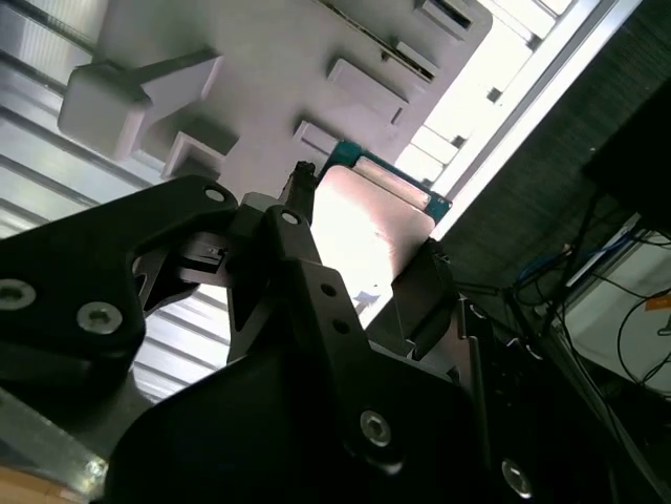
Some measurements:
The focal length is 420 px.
| camera-to-point (457, 81) distance | 29.0cm |
| point (231, 394) → the cpu located at (369, 223) length | 8.8cm |
| estimated depth of the cpu located at (369, 223) | 14.2cm |
| farther of point (626, 324) and point (231, 394) | Point (626, 324) |
| depth to point (411, 143) | 31.3cm |
